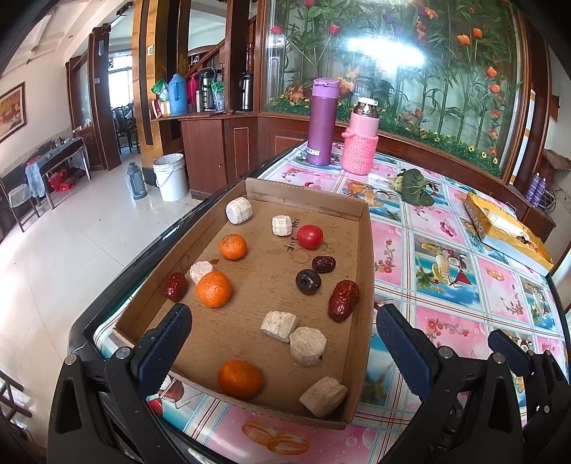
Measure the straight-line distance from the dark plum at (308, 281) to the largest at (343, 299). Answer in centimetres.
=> ~4.0 cm
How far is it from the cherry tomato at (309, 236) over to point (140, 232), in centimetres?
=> ~168.5 cm
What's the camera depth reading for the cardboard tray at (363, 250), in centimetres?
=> ~26.7 cm
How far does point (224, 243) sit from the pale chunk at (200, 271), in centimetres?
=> ~4.4 cm
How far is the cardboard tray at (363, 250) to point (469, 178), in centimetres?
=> ~137.5 cm
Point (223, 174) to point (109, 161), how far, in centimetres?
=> ~264.4 cm
